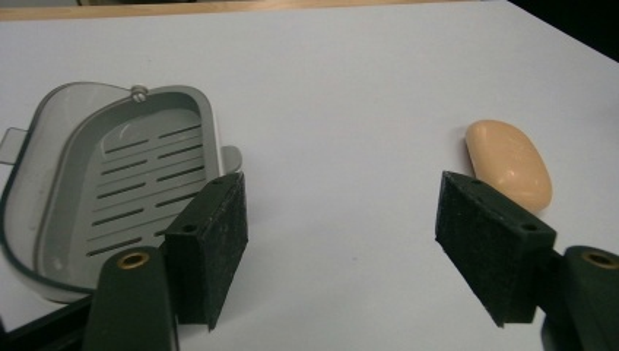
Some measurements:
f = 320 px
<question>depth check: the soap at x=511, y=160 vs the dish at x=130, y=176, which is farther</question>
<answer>soap</answer>
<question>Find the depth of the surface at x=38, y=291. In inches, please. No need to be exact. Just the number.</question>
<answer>4</answer>
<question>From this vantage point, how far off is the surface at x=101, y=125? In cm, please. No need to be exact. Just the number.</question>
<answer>18</answer>
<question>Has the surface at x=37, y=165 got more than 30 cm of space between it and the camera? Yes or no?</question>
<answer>no</answer>
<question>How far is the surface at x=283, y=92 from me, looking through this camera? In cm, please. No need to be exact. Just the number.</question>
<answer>29</answer>
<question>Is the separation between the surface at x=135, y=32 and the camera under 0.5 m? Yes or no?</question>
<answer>yes</answer>
